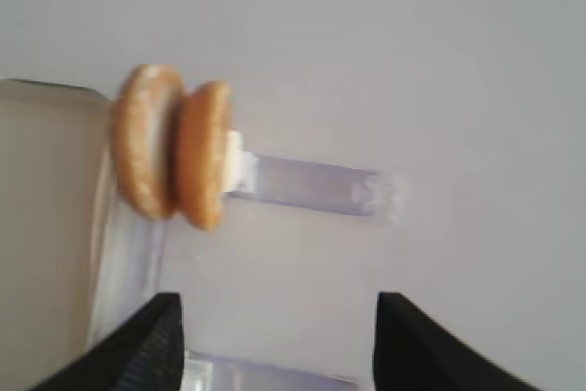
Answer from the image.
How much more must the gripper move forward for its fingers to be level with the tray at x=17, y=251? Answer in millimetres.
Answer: 223 mm
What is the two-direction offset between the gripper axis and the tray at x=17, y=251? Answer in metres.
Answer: Left by 0.189 m, down by 0.082 m
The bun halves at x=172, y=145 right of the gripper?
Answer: No
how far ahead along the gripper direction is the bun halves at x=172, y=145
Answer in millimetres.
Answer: 182 mm
